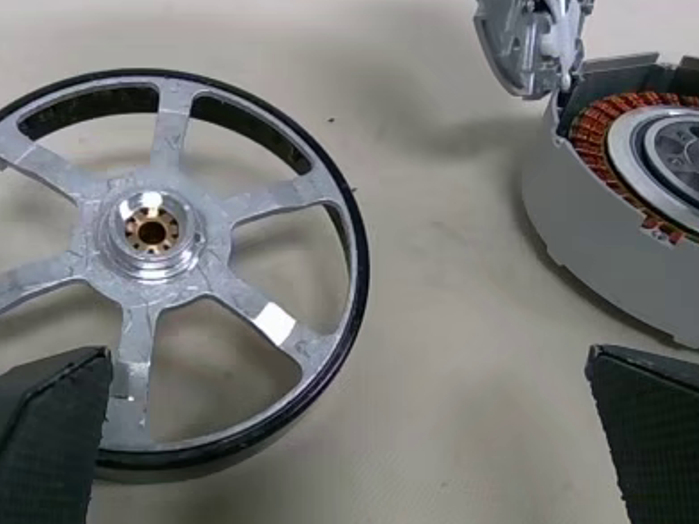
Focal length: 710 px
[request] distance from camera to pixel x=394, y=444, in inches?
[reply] About 5.2 in from the camera.
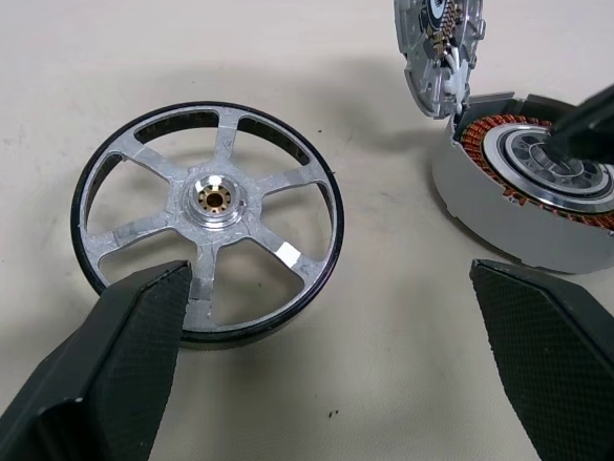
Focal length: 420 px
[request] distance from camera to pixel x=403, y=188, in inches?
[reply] About 7.1 in from the camera.
